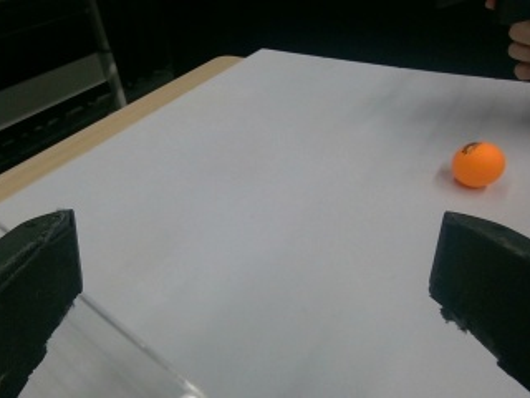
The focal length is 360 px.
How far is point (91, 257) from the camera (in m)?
0.316
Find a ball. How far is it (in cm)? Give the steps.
Position in the image: (477, 165)
Edges: (478, 141), (478, 188)
Size in the image = 188 - 141 = 47 px
True size ≈ 4.1 cm
Depth = focal length · true size / size in the image = 360 · 4.1 / 47 = 31.4 cm
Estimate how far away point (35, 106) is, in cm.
171.4
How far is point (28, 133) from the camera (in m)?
1.886
